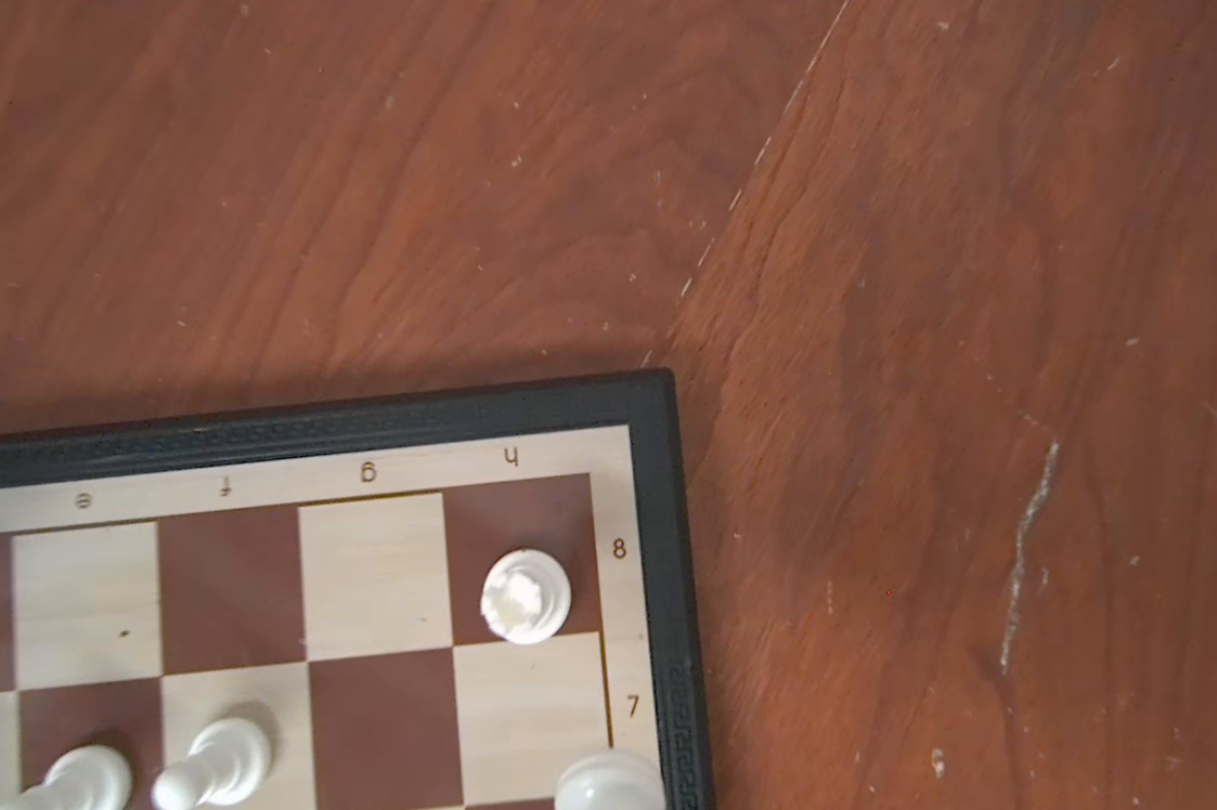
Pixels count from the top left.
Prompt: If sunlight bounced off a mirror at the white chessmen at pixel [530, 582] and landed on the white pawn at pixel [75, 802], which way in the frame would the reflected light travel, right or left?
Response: left

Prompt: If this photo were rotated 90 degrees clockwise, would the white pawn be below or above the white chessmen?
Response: above

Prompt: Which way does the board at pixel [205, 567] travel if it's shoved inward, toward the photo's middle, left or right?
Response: right

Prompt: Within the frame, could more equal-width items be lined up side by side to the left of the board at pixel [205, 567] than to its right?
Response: no

